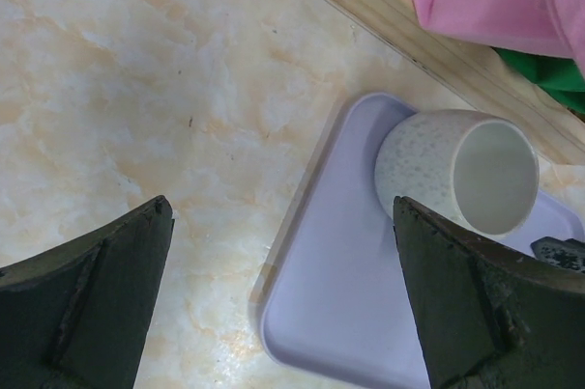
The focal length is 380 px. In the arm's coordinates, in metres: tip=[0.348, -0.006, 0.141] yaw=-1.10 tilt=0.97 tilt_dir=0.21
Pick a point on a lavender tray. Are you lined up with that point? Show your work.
Lavender tray: at (336, 317)
Going straight down, the gripper lands at: (221, 194)
Gap right in the picture ≈ 0.092 m
Gap up in the picture ≈ -0.099 m
Picture right, in the arm's axes = (cos(yaw), sin(yaw)) = (cos(-1.10), sin(-1.10)) = (0.454, -0.891)
Picture up, in the arm's axes = (-sin(yaw), cos(yaw)) = (0.891, 0.454)
Move = gap right × picture right + gap up × picture up = 0.092 × (0.454, -0.891) + (-0.099) × (0.891, 0.454) = (-0.046, -0.127) m
Goal = tip + move = (0.348, -0.006) + (-0.046, -0.127) = (0.302, -0.133) m
Distance to move = √((-0.046)² + (-0.127)²) = 0.135 m
Lined up (within 0.02 m)? 0.135 ≥ 0.02, so no
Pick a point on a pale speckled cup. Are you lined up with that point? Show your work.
Pale speckled cup: at (465, 162)
Going straight down, the gripper lands at: (221, 194)
Gap right in the picture ≈ 0.184 m
Gap up in the picture ≈ 0.023 m
Picture right, in the arm's axes = (cos(yaw), sin(yaw)) = (cos(-1.10), sin(-1.10)) = (0.454, -0.891)
Picture up, in the arm's axes = (-sin(yaw), cos(yaw)) = (0.891, 0.454)
Move = gap right × picture right + gap up × picture up = 0.184 × (0.454, -0.891) + 0.023 × (0.891, 0.454) = (0.104, -0.154) m
Goal = tip + move = (0.348, -0.006) + (0.104, -0.154) = (0.452, -0.160) m
Distance to move = √(0.104² + (-0.154)²) = 0.186 m
Lined up (within 0.02 m)? 0.186 ≥ 0.02, so no
